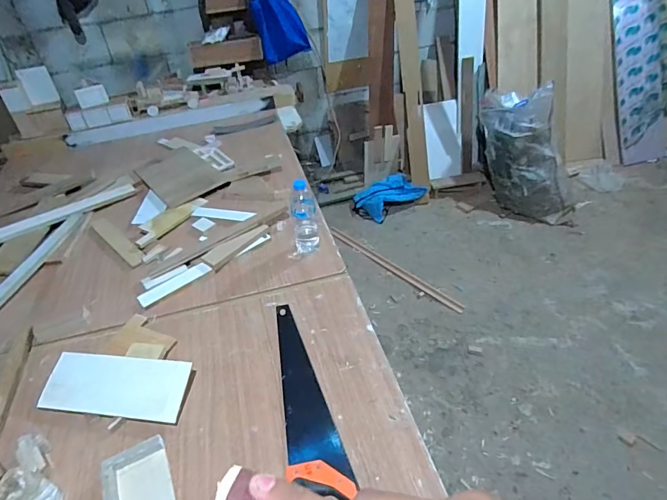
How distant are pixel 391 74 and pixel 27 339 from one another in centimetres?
233.6

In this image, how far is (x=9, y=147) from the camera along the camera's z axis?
171.8 centimetres

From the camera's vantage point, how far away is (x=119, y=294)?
1.079 meters

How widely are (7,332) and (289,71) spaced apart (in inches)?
82.84

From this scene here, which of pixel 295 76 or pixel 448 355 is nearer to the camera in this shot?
pixel 448 355

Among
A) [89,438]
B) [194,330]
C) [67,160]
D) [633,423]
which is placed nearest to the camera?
[89,438]

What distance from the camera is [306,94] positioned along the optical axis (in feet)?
8.824

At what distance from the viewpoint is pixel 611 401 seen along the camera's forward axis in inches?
62.21

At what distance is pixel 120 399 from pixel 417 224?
76.43 inches

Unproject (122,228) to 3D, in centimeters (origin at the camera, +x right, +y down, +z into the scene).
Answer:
(-66.5, -6.6, 128.3)

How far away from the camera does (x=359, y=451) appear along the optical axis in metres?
0.749

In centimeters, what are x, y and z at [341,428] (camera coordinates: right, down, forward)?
(1.3, 33.2, 78.3)

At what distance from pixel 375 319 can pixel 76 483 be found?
1.348m

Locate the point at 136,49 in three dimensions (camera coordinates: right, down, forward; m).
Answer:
(-1.062, -1.078, 2.188)

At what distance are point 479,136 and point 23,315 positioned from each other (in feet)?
8.304

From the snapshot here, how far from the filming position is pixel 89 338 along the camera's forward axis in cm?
97.6

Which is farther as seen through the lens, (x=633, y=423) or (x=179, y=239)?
(x=633, y=423)

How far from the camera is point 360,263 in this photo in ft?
7.388

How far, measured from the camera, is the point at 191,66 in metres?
2.351

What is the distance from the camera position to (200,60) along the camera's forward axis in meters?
2.169

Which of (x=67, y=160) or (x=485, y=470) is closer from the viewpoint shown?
(x=485, y=470)

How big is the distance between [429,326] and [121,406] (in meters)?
1.346

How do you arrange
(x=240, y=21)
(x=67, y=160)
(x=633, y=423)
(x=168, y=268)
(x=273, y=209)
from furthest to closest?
(x=240, y=21) > (x=67, y=160) > (x=633, y=423) > (x=273, y=209) > (x=168, y=268)
